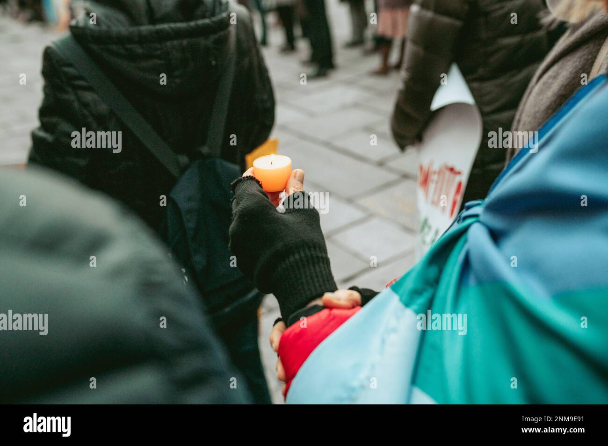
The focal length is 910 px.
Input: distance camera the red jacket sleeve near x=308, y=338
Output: Roughly 98.3 cm
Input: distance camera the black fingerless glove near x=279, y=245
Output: Roughly 103.0 cm
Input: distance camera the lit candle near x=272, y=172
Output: Roughly 110.5 cm
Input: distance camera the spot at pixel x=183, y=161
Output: Roughly 140.5 cm
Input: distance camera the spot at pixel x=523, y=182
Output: Roughly 86.9 cm
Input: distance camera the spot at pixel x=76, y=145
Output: Roughly 135.8 cm
